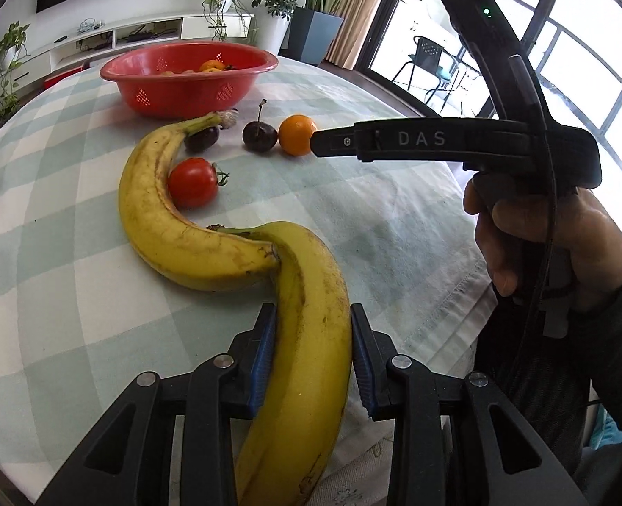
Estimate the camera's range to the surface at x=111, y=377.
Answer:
85 millimeters
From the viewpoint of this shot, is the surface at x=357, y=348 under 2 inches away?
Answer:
no
